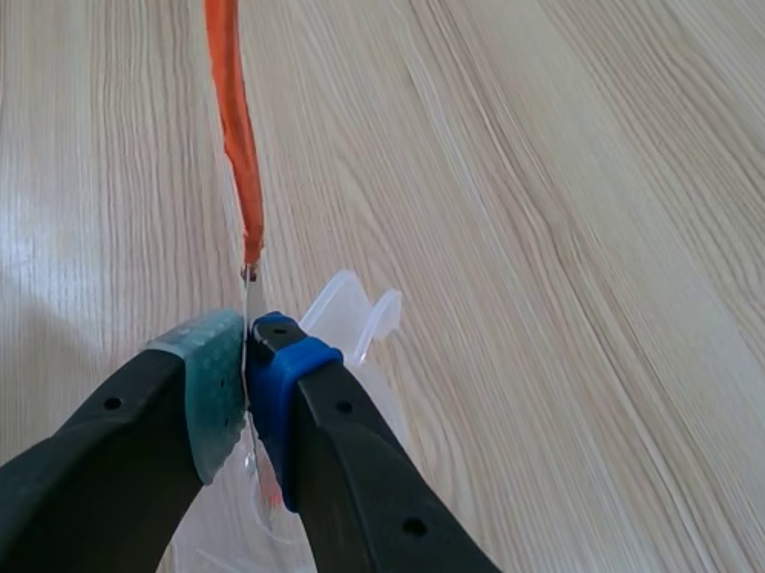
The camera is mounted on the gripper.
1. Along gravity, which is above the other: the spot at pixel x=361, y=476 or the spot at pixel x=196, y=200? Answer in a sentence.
Of the spot at pixel x=361, y=476 and the spot at pixel x=196, y=200, the spot at pixel x=361, y=476 is higher.
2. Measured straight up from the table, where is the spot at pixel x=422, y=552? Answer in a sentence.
Relative to the table, the height of the spot at pixel x=422, y=552 is 0.230 metres.
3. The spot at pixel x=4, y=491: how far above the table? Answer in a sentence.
Relative to the table, the height of the spot at pixel x=4, y=491 is 0.231 metres.
